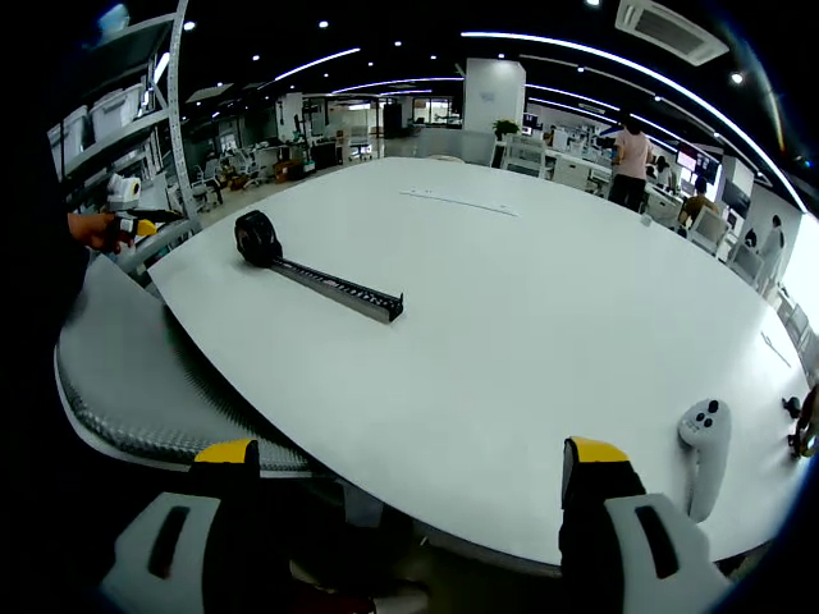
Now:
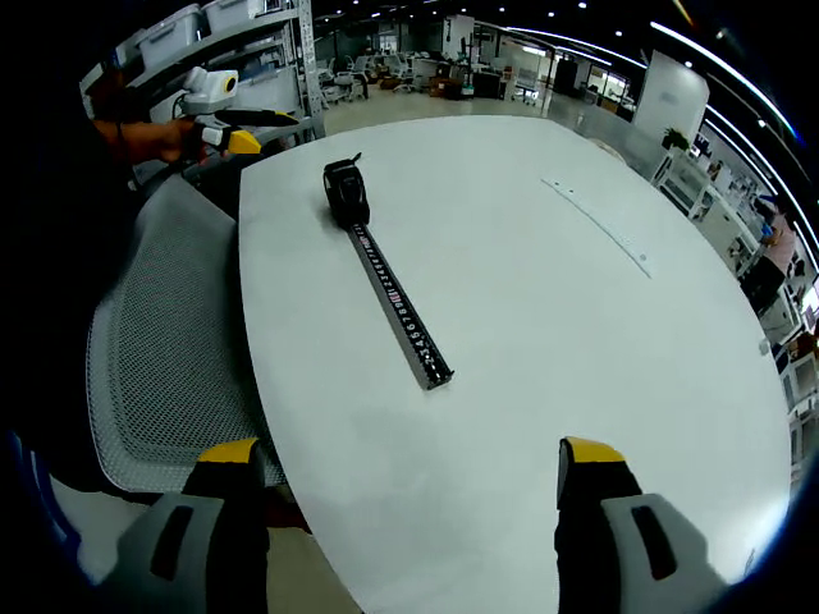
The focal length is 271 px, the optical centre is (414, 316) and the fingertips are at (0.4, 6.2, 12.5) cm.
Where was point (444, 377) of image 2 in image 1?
[397, 305]
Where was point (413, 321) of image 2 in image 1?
[353, 288]
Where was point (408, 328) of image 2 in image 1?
[351, 292]
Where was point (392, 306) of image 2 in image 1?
[330, 288]
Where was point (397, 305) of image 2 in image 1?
[334, 285]
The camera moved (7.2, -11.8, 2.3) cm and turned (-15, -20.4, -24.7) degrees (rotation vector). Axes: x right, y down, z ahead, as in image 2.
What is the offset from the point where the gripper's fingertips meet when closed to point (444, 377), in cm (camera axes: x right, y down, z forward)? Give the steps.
Same point in image 1: (397, 305)
Lens distortion: small
Corrected for the turn = (397, 305) rotated by (15, 20.4, 24.7) degrees = (518, 246)
Parallax in y = 246 - 377 = -131 px
Pixels from centre = 246 - 316 = -70 px
Depth = (focal length × move down - pixels from centre × move ahead) / parallax = (271 × (-11.8) - (-70) × 2.3) / (-131) = (-3197.8 - (-161)) / (-131) = -3036.8 / (-131) = 23.2 cm
Right of the camera ≈ 2.6 cm
Down from the camera ≈ 5.4 cm
Offset = (right, down, depth) - fingertips = (2.6, 5.4, 23.2) - (0.4, 6.2, 12.5) = (2.2, -0.8, 10.7) cm
Would closing now pinch that exact spot? no
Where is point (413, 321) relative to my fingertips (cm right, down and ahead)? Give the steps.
Same point in image 1: (353, 288)
Lens distortion: small
Corrected for the turn = (353, 288) rotated by (15, 20.4, 24.7) degrees = (482, 211)
Parallax in y = 211 - 321 = -110 px
Pixels from centre = 211 - 316 = -105 px
Depth = (focal length × move down - pixels from centre × move ahead) / parallax = (271 × (-11.8) - (-105) × 2.3) / (-110) = (-3197.8 - (-241.5)) / (-110) = -2956.3 / (-110) = 26.9 cm
Right of the camera = (x - centre x) × depth / focal length = (413 - 414) × 26.9 / 271 = -0.1 cm
Down from the camera = (y - centre y) × depth / focal length = (321 - 316) × 26.9 / 271 = 0.5 cm
Offset = (right, down, depth) - fingertips = (-0.1, 0.5, 26.9) - (0.4, 6.2, 12.5) = (-0.5, -5.7, 14.4) cm
Would closing now pinch that exact spot? no
